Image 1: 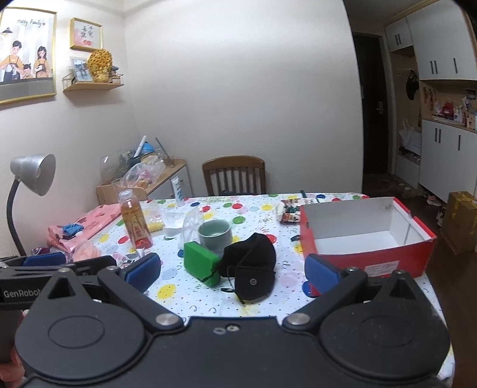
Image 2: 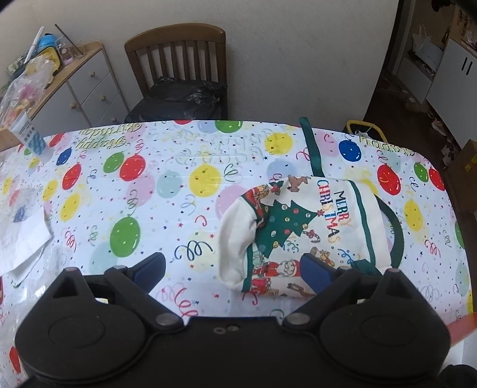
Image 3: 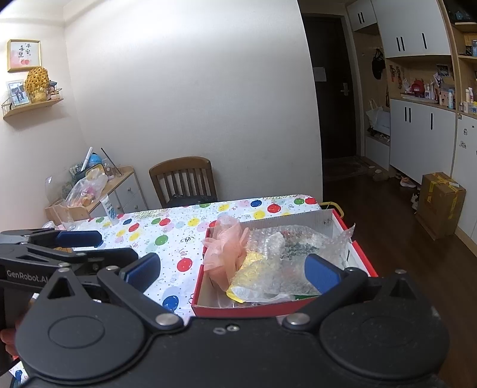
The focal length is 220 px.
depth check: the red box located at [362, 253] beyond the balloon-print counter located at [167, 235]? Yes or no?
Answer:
No.
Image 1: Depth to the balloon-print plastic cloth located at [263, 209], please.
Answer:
2.6 ft.
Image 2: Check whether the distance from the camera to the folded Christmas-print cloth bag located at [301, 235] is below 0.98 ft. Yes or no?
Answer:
Yes.
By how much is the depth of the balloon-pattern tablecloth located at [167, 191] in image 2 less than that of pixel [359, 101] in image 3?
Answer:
7.1 ft.
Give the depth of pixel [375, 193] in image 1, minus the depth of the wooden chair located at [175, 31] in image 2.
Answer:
5.6 ft.
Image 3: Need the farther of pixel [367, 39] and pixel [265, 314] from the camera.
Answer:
Pixel [367, 39].
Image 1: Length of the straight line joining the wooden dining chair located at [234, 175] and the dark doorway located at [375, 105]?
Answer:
8.1 ft.
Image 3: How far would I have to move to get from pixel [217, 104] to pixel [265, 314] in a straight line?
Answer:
4.1 ft.
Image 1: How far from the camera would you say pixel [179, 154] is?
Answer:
5.2 ft.
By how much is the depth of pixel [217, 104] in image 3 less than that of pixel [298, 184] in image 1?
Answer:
0.9 ft.
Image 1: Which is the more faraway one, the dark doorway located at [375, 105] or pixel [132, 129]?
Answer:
The dark doorway located at [375, 105].
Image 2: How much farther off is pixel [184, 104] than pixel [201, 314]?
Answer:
1.8 ft.
